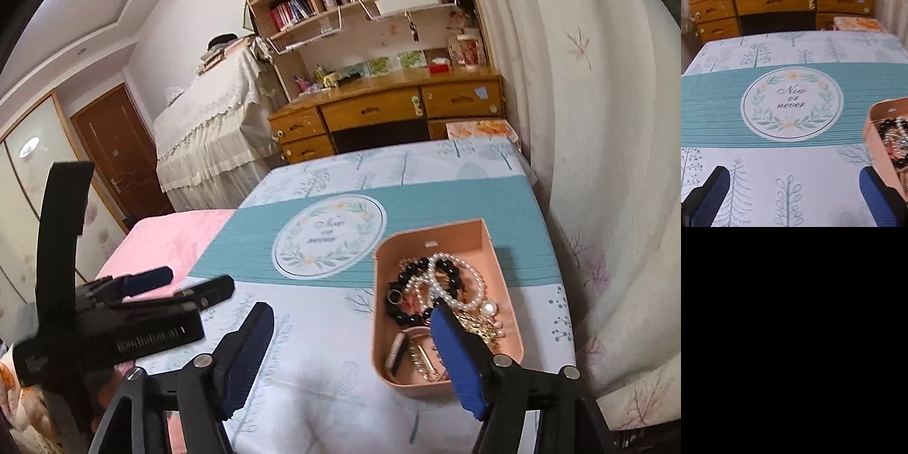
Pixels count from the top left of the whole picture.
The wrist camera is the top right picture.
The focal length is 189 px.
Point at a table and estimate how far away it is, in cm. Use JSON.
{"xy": [769, 197], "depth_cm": 25.4}
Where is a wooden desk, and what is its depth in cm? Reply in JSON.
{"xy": [782, 1], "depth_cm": 98.5}
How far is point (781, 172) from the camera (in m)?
0.280
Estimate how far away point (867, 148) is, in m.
0.295
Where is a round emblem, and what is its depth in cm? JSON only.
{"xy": [793, 104], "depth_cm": 37.1}
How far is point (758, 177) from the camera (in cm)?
27.6
